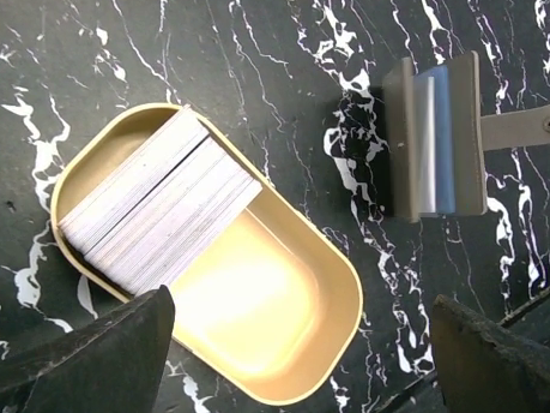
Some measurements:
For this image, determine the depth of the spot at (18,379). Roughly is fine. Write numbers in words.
seventy-seven millimetres
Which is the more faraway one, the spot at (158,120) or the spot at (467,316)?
the spot at (158,120)
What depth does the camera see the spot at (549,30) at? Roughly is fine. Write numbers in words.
four hundred sixty-six millimetres
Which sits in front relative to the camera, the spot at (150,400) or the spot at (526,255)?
the spot at (150,400)
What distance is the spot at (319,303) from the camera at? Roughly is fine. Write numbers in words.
three hundred twenty-two millimetres
